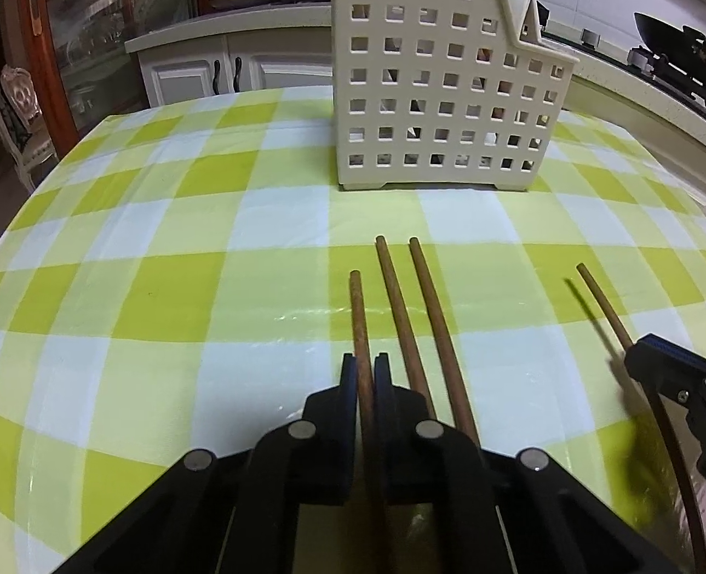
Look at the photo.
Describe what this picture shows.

A black robot gripper holds a thin brown stick above a checked tablecloth, with two more sticks on the table, another stick by a black gripper part at the right, and a pale holed basket behind them in a kitchen.

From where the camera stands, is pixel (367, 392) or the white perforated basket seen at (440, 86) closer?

Pixel (367, 392)

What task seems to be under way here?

The robot seems to be picking up thin brown sticks, which look like chopsticks, from the table.

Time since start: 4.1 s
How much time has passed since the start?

4.1 seconds

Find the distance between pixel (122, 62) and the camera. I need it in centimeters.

75.3 cm

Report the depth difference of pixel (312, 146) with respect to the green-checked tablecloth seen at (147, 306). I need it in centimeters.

10.0 cm

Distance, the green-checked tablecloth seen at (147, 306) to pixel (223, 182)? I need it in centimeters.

10.9 cm

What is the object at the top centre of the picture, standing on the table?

It is an off-white plastic basket with rows of square holes.

